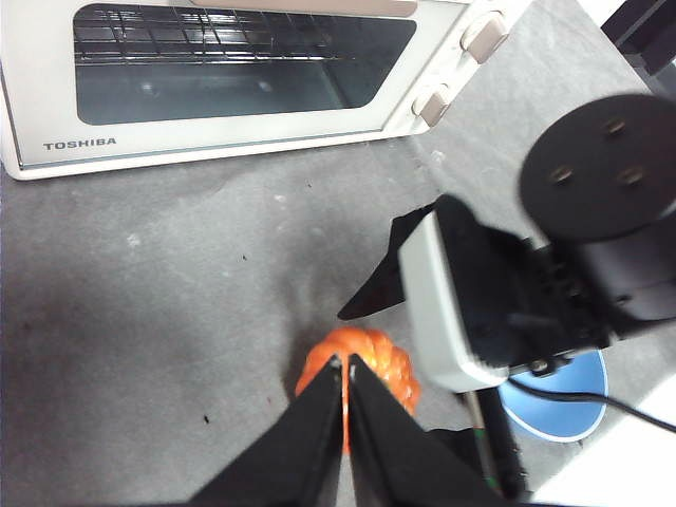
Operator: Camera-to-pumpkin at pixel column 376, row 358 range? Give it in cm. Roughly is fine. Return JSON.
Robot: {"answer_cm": 32}
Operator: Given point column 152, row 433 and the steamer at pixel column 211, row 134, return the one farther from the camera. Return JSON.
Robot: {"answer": "steamer at pixel column 211, row 134"}
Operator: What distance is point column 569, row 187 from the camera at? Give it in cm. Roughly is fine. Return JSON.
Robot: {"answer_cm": 19}
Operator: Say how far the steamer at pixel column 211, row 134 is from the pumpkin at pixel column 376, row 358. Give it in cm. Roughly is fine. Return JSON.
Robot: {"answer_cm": 20}
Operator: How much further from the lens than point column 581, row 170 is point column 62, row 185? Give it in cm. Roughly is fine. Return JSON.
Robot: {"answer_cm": 16}
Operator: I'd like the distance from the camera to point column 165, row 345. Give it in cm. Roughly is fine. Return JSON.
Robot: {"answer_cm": 32}
